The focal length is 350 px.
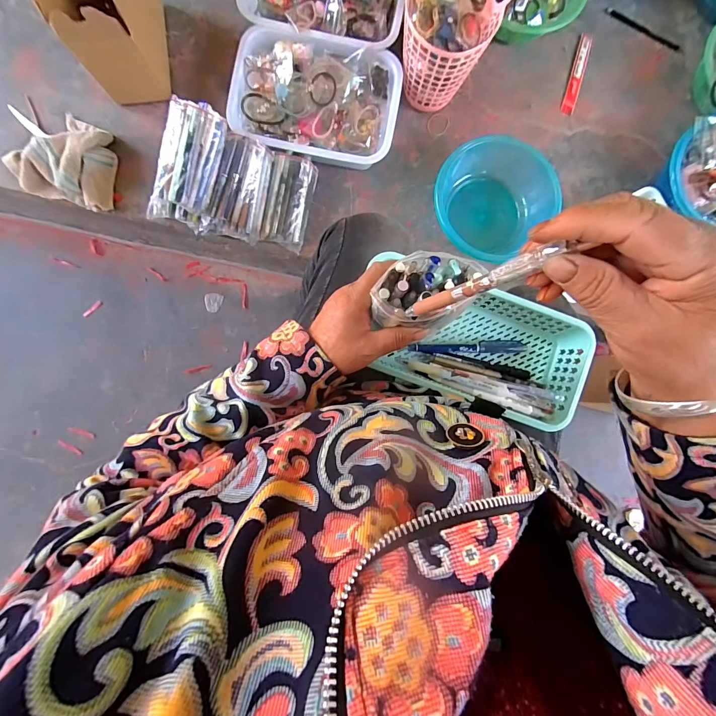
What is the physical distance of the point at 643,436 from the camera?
0.716 feet

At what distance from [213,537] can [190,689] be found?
6.0cm

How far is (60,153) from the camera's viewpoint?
602 mm

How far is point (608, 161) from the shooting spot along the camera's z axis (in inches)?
29.38

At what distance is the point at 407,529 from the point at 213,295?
2.694 feet

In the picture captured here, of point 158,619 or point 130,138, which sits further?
point 130,138

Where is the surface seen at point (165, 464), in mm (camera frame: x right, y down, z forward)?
(-157, 87, 284)

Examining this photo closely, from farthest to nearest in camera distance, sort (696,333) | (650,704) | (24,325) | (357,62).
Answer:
(24,325) → (357,62) → (696,333) → (650,704)

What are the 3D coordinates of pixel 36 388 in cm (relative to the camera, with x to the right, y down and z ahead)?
(-74.4, 7.2, 80.5)

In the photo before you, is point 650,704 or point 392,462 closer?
point 650,704

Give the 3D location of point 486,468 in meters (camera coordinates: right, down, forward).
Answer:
(0.074, 0.063, 0.199)

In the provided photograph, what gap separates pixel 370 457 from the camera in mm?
208

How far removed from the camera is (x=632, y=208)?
0.15 meters

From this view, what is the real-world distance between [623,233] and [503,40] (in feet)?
2.67

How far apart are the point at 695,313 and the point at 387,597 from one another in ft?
0.58

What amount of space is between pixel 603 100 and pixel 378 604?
1019mm

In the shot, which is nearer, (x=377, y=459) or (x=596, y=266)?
(x=596, y=266)

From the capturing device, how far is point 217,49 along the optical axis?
0.68m

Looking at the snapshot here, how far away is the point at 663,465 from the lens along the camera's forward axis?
0.22 meters

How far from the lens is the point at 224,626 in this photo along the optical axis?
136 mm

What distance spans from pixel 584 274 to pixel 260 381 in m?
0.24

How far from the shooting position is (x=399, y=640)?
12.2 cm

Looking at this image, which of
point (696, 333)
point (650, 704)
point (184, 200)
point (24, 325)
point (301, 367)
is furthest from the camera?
point (24, 325)
